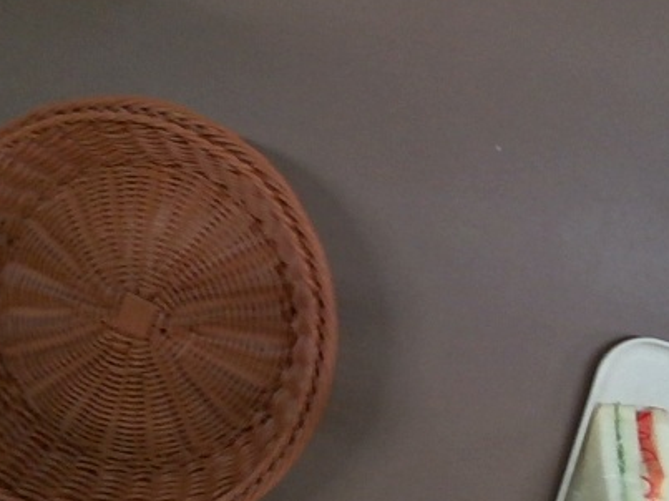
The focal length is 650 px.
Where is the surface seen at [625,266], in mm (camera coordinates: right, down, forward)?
(203, 11, 431)

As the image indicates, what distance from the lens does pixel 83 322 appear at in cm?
47.4

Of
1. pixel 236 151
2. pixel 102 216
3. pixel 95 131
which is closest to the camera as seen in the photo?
pixel 236 151

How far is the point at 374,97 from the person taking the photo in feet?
1.495

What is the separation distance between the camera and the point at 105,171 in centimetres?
46.7

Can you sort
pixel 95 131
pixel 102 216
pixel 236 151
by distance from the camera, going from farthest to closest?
pixel 102 216 > pixel 95 131 > pixel 236 151

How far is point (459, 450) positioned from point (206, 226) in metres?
0.238

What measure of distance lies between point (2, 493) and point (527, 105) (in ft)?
1.444

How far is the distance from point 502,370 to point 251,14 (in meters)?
0.308

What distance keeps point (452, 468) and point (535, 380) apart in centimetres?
8.7

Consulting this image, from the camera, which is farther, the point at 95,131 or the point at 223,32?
the point at 223,32

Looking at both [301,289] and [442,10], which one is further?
[442,10]

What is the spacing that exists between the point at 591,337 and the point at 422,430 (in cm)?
13.7

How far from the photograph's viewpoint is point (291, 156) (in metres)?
0.464

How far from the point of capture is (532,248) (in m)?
0.441

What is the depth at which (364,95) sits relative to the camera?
457mm

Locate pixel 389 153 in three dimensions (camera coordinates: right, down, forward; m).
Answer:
(0.039, -0.068, 0.455)

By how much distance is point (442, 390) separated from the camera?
45.0 centimetres

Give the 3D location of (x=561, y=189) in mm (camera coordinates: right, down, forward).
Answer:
(159, -42, 437)

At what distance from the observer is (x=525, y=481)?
1.451 ft

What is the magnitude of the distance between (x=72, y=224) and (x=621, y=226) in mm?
385

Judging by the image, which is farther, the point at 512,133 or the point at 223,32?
the point at 223,32

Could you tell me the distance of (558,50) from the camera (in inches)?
17.22
